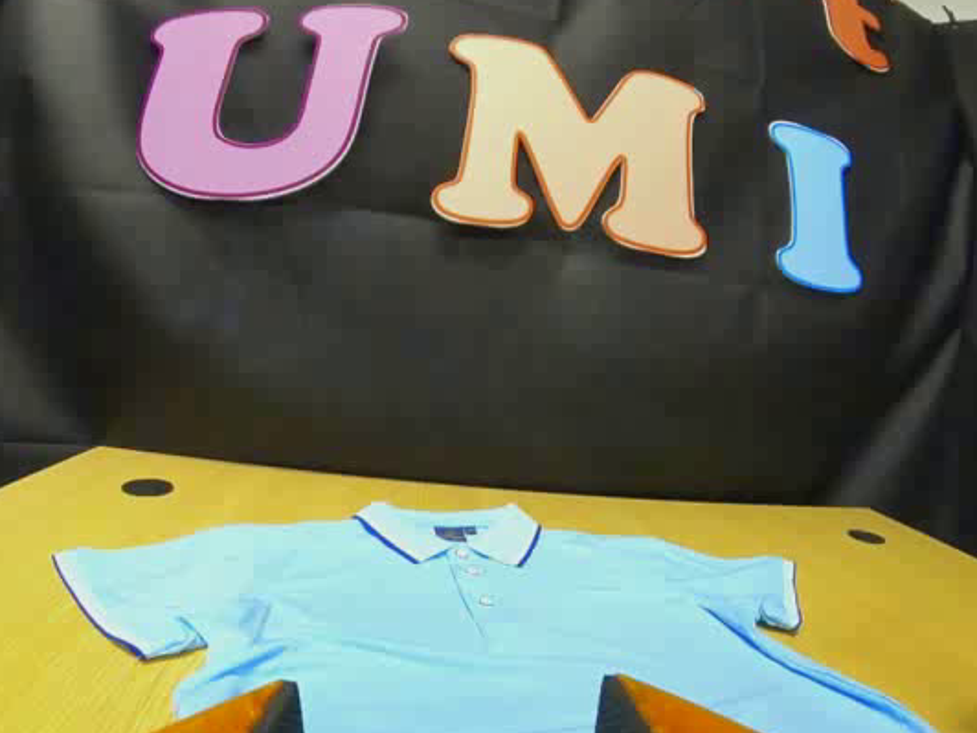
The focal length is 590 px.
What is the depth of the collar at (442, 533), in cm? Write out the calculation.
Real span ≈ 14.7 cm
Opposite edges: (371, 533), (538, 535)
Span in pixels = √((538 - 371)² + (535 - 533)²) = 167 px
Distance from the camera = focal length × real span / span in pixels = 590 × 14.7 / 167 = 51.9 cm
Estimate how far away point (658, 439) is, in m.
0.688
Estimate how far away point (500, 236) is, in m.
0.608
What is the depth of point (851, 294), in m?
0.655
